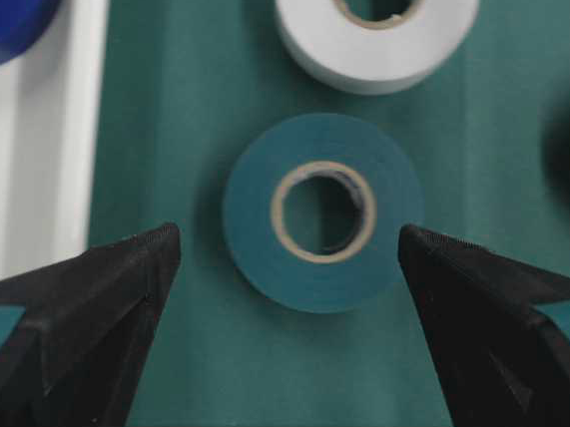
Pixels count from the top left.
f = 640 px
Query: What's the depth of the spot at pixel (328, 182) in this frame? Measure in m.
Result: 0.246m.
Query: If I drew a straight line from the spot at pixel (474, 180) to the spot at pixel (146, 259), how long would it be? Measure in m.
Result: 0.154m.
Query: What is the depth value of the spot at pixel (146, 259)? Measure in m.
Result: 0.138m.
